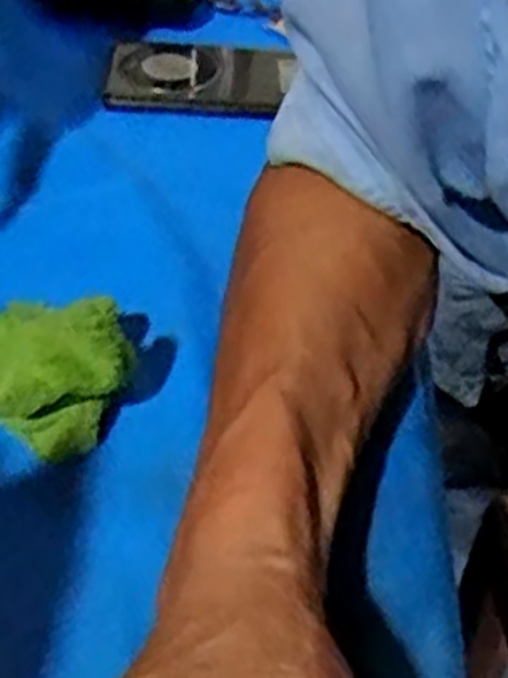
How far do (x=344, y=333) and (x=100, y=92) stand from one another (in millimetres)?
271

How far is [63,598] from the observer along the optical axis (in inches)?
13.26

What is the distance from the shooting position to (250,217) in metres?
0.391

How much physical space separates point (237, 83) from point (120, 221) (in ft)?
0.444

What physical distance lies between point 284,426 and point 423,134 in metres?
0.104

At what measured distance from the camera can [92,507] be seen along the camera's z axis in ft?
1.190

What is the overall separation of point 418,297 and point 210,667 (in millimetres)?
191

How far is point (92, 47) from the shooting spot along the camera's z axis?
0.577m

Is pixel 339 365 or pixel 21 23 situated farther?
pixel 21 23

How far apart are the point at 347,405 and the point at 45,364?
0.107 m

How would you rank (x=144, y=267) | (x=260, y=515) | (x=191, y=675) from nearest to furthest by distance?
1. (x=191, y=675)
2. (x=260, y=515)
3. (x=144, y=267)

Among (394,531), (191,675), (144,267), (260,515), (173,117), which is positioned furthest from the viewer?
(173,117)

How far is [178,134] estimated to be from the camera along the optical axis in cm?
53.2

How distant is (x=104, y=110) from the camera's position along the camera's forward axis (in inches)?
21.09

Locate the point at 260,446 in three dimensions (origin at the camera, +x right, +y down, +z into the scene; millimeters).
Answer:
(2, 32, 301)

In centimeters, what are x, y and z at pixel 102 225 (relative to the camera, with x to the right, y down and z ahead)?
(-7.3, -5.5, 47.5)

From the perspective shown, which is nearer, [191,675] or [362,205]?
[191,675]

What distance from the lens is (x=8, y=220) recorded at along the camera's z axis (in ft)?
1.538

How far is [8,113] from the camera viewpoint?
20.70 inches

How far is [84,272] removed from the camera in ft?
1.479

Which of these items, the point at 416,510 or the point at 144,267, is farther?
the point at 144,267

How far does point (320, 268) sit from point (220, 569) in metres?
0.126

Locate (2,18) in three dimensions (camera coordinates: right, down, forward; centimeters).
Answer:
(-14.8, -18.8, 56.9)
